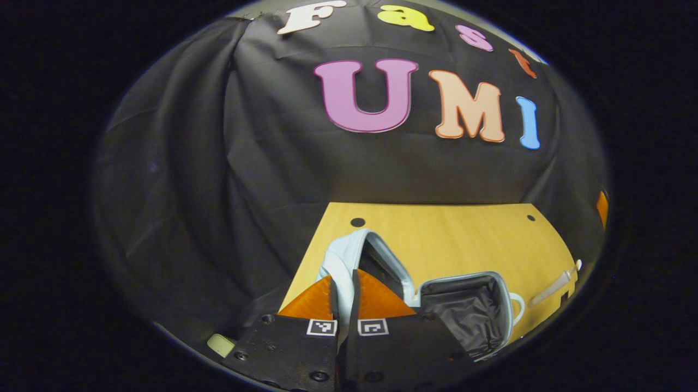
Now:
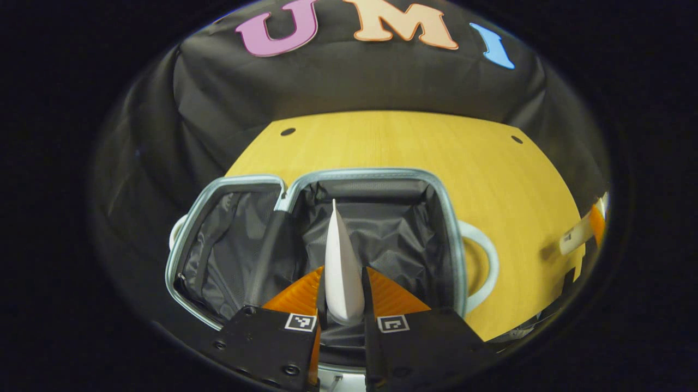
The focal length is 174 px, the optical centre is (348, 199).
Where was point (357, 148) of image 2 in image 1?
[430, 246]
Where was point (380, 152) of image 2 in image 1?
[447, 250]
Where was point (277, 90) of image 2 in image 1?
[349, 173]
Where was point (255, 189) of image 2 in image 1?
hidden
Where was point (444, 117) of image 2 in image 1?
[478, 207]
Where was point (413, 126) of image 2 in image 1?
[461, 221]
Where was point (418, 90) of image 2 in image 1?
[465, 187]
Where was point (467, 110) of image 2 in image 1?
[495, 198]
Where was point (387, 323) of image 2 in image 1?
on the gripper
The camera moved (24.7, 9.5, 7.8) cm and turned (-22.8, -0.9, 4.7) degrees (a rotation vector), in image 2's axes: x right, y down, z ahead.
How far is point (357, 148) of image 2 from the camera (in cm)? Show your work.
Match in image 1: (430, 246)
Lens distortion: too large to triangulate
Depth ≈ 43.4 cm
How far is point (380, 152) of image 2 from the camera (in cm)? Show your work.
Match in image 1: (447, 250)
Lens distortion: too large to triangulate
Depth ≈ 41.4 cm
